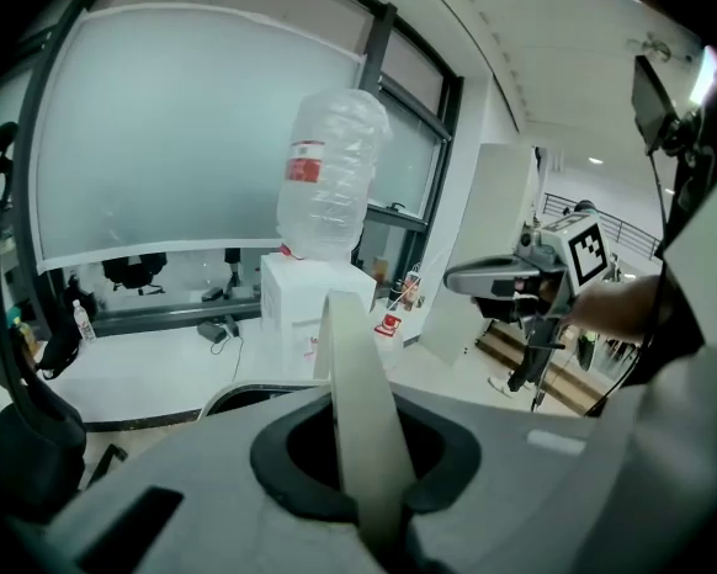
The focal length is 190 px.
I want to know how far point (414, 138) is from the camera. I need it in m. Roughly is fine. Approximately 1.17 m
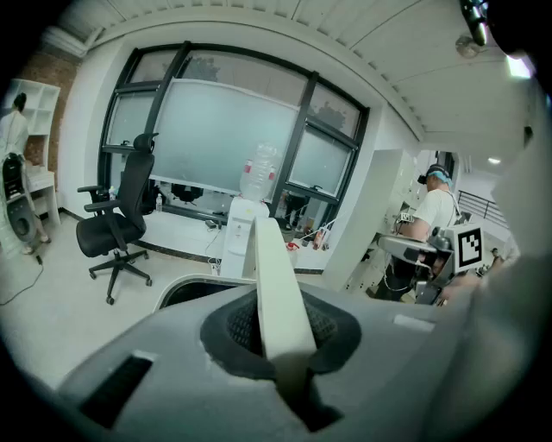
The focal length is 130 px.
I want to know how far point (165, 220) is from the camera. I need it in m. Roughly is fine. Approximately 1.22 m
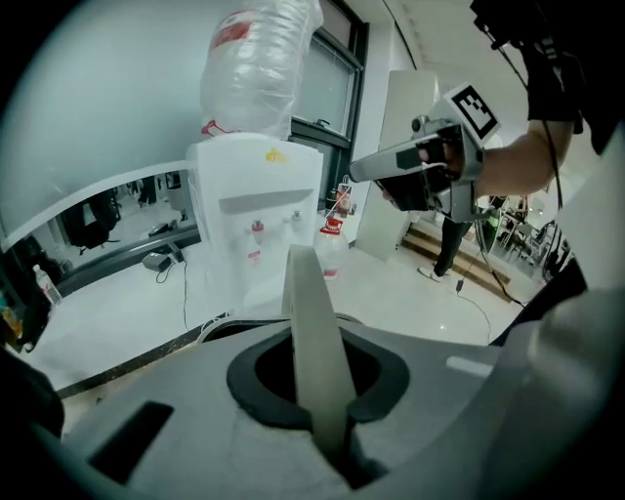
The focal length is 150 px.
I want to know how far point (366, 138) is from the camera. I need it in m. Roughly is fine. Approximately 1.18 m
